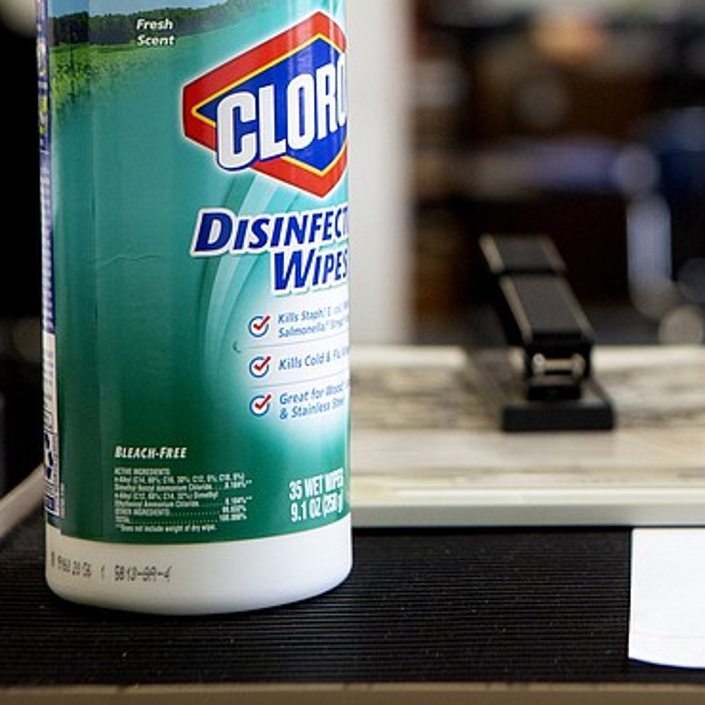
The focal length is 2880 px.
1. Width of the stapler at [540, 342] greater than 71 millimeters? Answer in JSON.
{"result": false}
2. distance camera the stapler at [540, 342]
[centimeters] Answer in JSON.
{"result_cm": 95.1}
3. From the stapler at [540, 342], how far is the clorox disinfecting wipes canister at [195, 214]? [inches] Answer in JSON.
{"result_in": 7.7}
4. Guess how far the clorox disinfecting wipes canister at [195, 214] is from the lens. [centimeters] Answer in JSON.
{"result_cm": 77.8}
